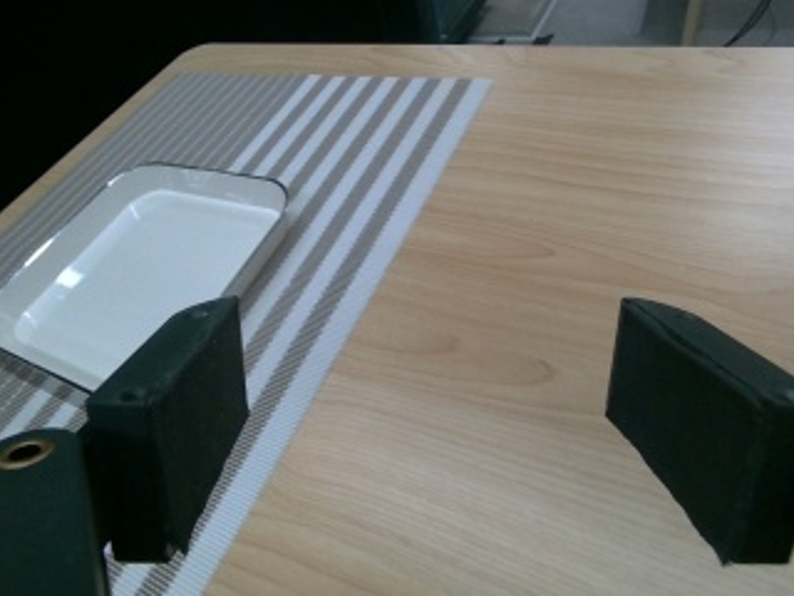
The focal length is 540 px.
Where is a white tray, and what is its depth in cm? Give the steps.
Location: (167, 244)
Edge pixels: (38, 365), (240, 177)
Apparent span = √((240 − 38)² + (365 − 177)²) = 276 px
Real span ≈ 15.7 cm
Distance = focal length × real span ÷ apparent span = 540 × 15.7 ÷ 276 = 30.7 cm
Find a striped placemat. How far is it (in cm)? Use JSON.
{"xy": [353, 137], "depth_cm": 35.4}
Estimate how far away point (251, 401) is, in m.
0.245
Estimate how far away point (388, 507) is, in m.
0.201
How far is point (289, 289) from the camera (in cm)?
28.3
